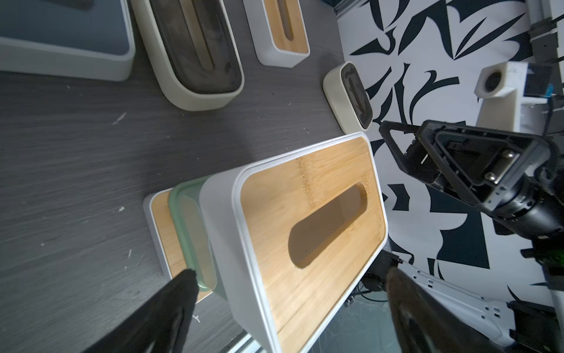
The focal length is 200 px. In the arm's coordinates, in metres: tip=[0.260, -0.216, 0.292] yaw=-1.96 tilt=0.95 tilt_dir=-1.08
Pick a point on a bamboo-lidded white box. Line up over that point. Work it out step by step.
Bamboo-lidded white box: pixel (294, 214)
Spot straight below the gripper: (256, 270)
Error right in the picture: about 0.030 m
Error up in the picture: about 0.030 m
Picture right, in the arm's axes = (cos(yaw), sin(yaw)) = (cos(-1.96), sin(-1.96)) = (-0.379, -0.925)
Picture up, in the arm's axes = (-sin(yaw), cos(yaw)) = (0.925, -0.379)
Move = error right * picture right + error up * picture up = 0.030 * (-0.379, -0.925) + 0.030 * (0.925, -0.379) = (0.016, -0.039) m
Goal = tip + move = (0.260, -0.216) + (0.016, -0.039) = (0.276, -0.255) m
Length of the move = sqrt(0.016^2 + (-0.039)^2) = 0.042 m
Lined up to begin with (within 0.02 m)? 0.042 >= 0.02, so no
